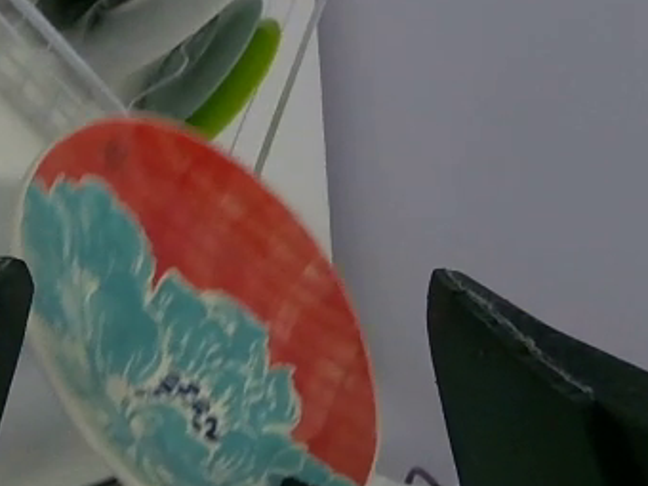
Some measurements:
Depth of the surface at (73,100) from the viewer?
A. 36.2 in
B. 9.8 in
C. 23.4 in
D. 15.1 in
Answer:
C
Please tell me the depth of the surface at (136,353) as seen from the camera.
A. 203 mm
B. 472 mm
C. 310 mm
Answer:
C
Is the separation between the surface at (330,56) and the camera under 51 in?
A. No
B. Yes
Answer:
B
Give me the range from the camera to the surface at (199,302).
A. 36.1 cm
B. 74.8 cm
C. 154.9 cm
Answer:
A
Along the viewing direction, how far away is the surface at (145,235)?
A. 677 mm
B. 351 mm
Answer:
B
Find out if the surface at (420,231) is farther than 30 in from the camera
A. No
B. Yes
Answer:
B
